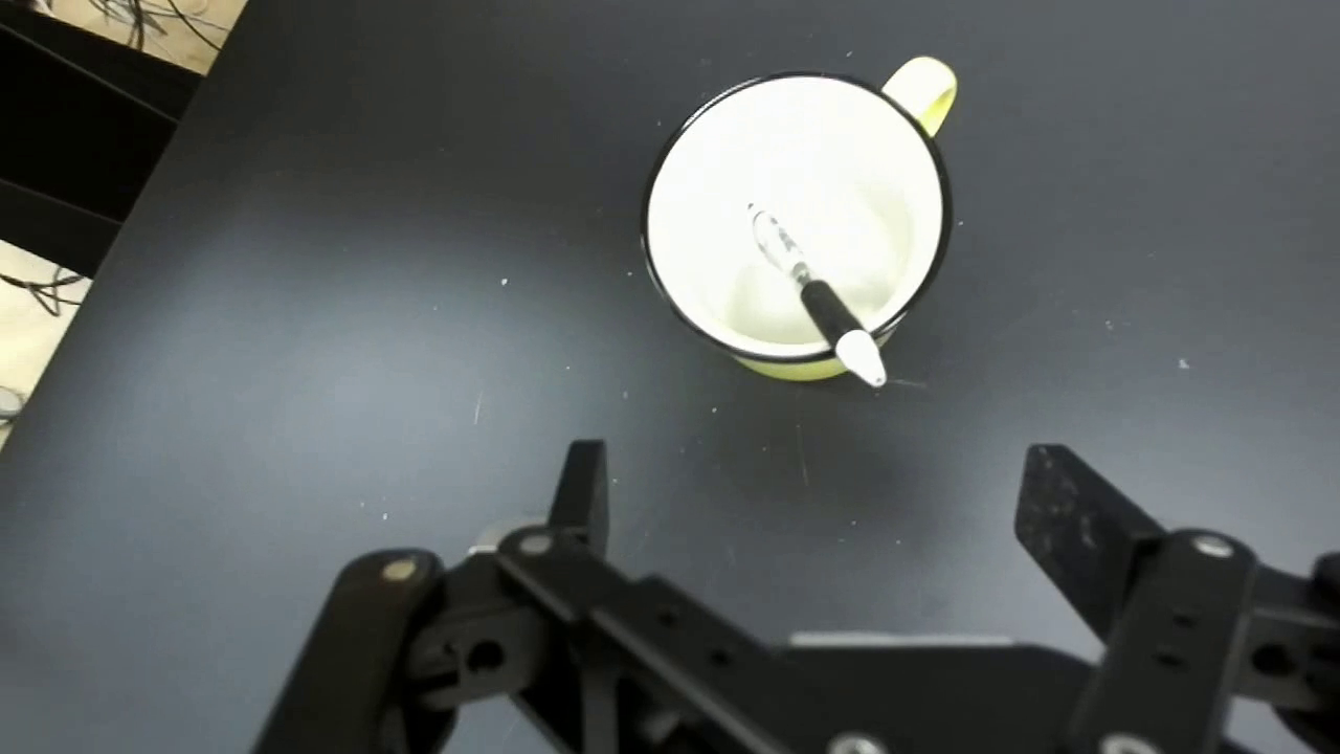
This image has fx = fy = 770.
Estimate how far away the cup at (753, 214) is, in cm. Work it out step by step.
Real size ~ 9.6 cm
Edge pixels: (642, 210), (951, 222)
Size in pixels = sqrt((951 - 642)**2 + (222 - 210)**2) = 309 px
Distance from the camera = focal length * real size / size in pixels = 770 * 9.6 / 309 = 23.9 cm
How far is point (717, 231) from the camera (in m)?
0.255
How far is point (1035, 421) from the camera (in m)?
0.298
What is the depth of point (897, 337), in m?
0.314
